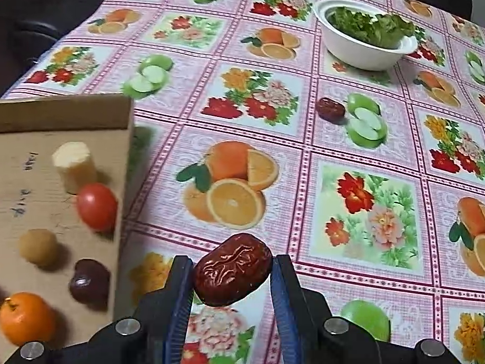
Input: Sweeping your eyes across the image from right to left, which do you reach first, the wrinkled red date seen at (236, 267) or the tomato seen at (96, 200)?
(a) the wrinkled red date (b) the tomato
Output: (a) the wrinkled red date
Input: If some code reports x(the tomato seen at (96, 200)) < x(the wrinkled red date) for this photo, which way across the image, right or left, does its x-axis run?
(a) right (b) left
Output: (a) right
Input: If the items were listed from top to bottom as they appear in the image, would the wrinkled red date come after the tomato seen at (96, 200)?
(a) yes (b) no
Output: (a) yes
Input: If the items were listed from top to bottom as they appear in the image, would the wrinkled red date come before the tomato seen at (96, 200)?
(a) no (b) yes
Output: (a) no
